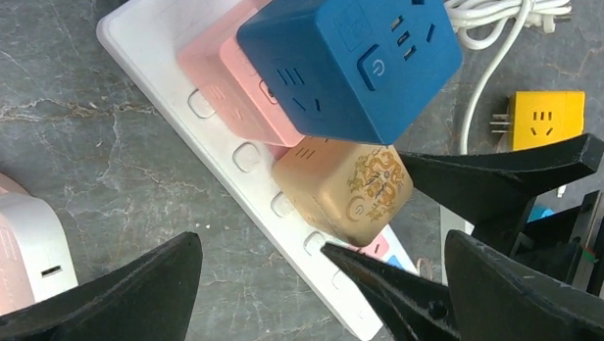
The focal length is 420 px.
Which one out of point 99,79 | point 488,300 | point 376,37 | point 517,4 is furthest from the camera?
point 517,4

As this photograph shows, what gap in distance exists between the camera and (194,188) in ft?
0.920

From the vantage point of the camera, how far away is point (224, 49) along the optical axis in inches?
7.28

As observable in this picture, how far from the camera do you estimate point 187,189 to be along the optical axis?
0.278m

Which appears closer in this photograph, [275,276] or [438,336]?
[438,336]

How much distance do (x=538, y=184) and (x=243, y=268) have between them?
20.2cm

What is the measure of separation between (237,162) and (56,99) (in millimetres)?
101

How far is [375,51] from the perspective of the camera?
15.0 cm

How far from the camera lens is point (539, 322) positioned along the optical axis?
79mm

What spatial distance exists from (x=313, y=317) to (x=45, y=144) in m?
0.233

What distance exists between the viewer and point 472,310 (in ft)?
0.385

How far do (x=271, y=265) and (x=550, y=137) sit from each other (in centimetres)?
28.0

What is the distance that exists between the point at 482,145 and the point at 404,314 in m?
0.273

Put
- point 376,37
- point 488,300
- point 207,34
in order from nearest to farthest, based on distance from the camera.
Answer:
point 488,300 → point 376,37 → point 207,34

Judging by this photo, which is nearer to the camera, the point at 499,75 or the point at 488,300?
the point at 488,300

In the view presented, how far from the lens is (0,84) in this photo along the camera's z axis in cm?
22.0

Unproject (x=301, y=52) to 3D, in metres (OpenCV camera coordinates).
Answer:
(0.000, -0.043, 0.156)

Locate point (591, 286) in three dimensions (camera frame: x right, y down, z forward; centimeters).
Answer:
(12.1, 4.8, 16.7)

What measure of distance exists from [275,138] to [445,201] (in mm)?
125

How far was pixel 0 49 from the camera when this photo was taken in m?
0.218

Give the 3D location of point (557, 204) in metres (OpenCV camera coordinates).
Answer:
(0.328, 0.043, 0.522)

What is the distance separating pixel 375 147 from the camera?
236mm
